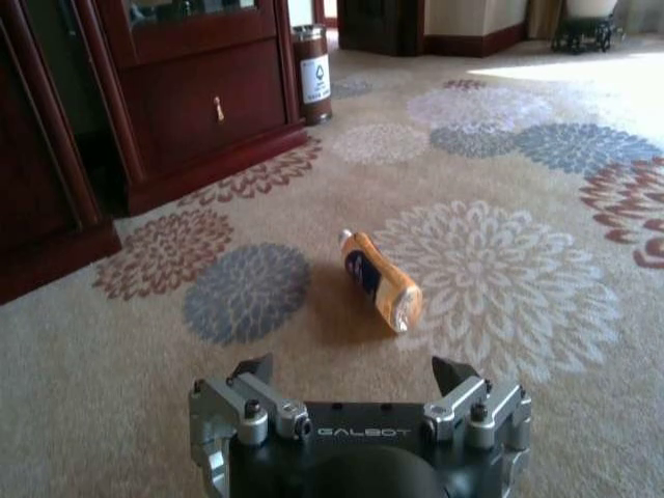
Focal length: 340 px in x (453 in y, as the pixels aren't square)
The true length of the bottle, not its pixel size, is 20.4 cm.
